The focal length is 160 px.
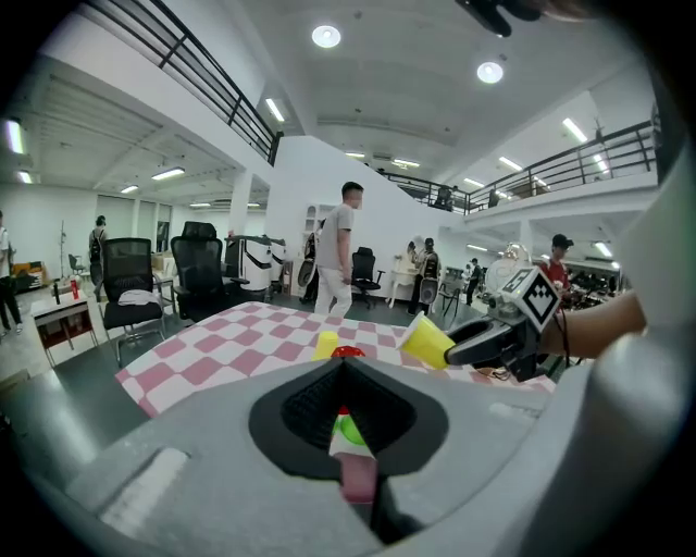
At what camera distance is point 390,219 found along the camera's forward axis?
11.008 feet

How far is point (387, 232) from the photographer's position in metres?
3.390

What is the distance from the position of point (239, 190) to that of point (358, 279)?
9.461 ft

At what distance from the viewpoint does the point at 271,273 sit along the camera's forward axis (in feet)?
9.733

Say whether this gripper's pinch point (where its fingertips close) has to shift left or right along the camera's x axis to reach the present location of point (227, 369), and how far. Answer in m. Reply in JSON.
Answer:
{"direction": "left", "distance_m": 0.267}

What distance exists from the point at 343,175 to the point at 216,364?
378.5 cm

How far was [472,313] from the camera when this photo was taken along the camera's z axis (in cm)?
342.8

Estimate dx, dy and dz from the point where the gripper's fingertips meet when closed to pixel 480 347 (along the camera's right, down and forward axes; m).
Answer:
(0.173, 0.042, 0.058)

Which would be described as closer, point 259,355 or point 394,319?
point 259,355

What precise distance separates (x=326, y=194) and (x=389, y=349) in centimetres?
346.4

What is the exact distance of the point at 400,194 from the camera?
328.8 cm

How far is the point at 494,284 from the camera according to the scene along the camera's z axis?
404 millimetres

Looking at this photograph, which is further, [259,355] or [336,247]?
[336,247]

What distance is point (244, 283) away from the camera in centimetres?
141.9

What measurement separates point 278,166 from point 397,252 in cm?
337.4

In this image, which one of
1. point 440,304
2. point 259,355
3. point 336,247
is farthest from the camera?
point 440,304

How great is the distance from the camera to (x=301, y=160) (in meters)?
3.247

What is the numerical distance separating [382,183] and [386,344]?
3.598 metres

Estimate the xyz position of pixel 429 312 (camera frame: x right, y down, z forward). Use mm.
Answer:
(1813, 798, 3154)

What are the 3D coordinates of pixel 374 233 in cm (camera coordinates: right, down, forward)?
(68.9, -87.7, 339.0)

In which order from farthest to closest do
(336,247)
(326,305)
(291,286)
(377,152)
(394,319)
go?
1. (377,152)
2. (291,286)
3. (394,319)
4. (326,305)
5. (336,247)

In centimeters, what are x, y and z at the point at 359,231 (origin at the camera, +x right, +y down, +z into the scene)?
(36.3, -91.7, 338.1)

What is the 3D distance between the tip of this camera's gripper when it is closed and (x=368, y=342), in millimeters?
463

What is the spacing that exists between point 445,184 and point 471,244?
3163mm

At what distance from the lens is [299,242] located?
11.232 ft

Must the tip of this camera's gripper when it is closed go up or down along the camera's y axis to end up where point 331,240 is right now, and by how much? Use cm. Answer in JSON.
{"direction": "up", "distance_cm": 35.3}
